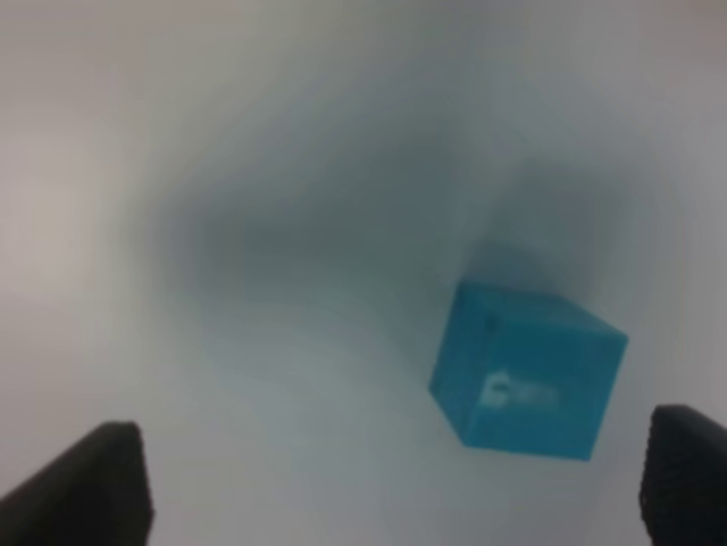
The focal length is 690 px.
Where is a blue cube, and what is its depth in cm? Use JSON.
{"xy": [528, 381], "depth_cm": 19.4}
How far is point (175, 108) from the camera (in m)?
0.196
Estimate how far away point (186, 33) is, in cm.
19.3
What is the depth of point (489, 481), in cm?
23.9
